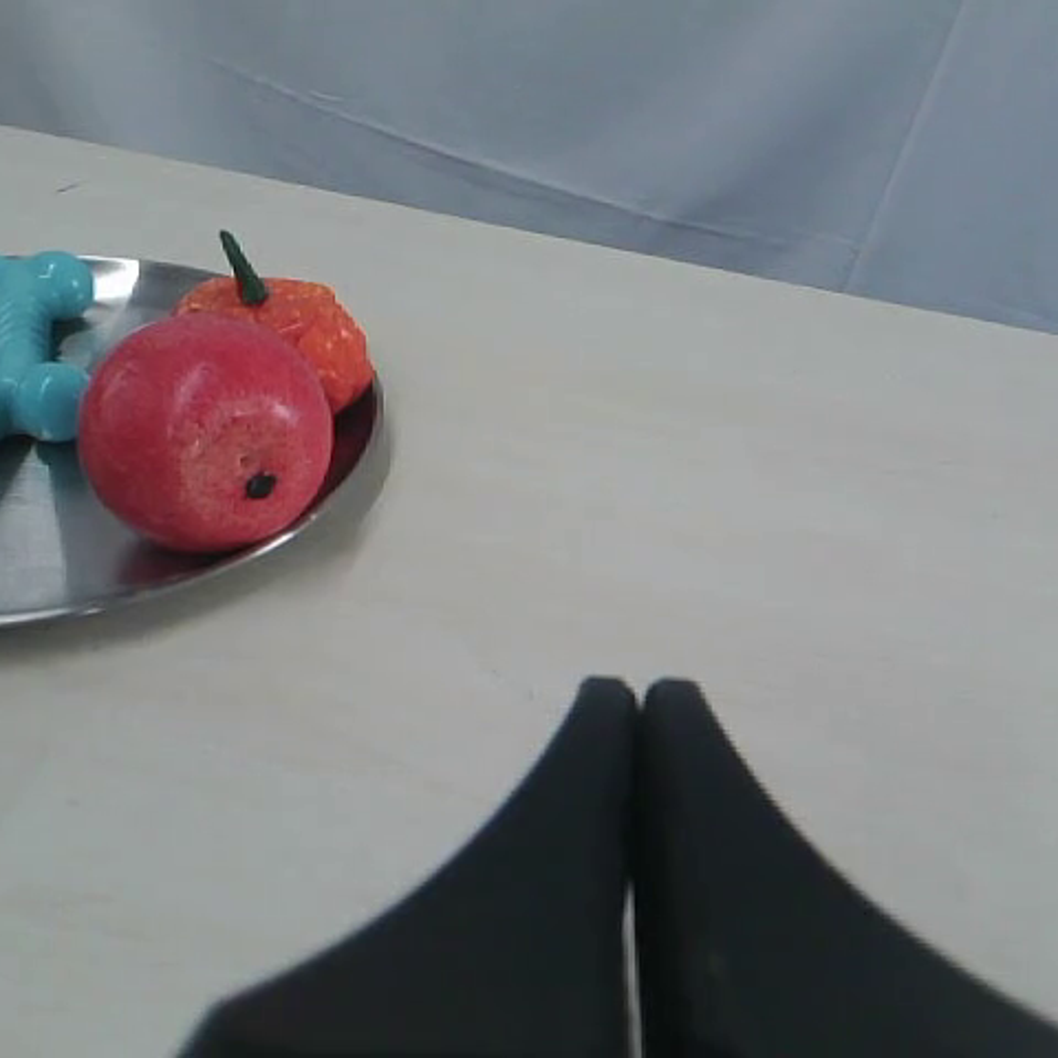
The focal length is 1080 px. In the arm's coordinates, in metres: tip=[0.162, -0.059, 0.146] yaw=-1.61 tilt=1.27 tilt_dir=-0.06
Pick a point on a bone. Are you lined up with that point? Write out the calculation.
Bone: pixel (14, 342)
Going straight down, the gripper lands: below the picture
Gap right in the picture ≈ -0.228 m
Gap up in the picture ≈ 0.310 m
Picture right, in the arm's axes = (cos(yaw), sin(yaw)) = (cos(-1.61), sin(-1.61)) = (-0.039, -0.999)
Picture up, in the arm's axes = (-sin(yaw), cos(yaw)) = (0.999, -0.039)
Move = gap right · picture right + gap up · picture up = -0.228 · (-0.039, -0.999) + 0.310 · (0.999, -0.039) = (0.319, 0.216) m
Target = tip + move = (0.162, -0.059) + (0.319, 0.216) = (0.481, 0.157) m
Distance to move = √(0.319² + 0.216²) = 0.385 m
Lined up (within 0.02 m)? 0.385 ≥ 0.02, so no
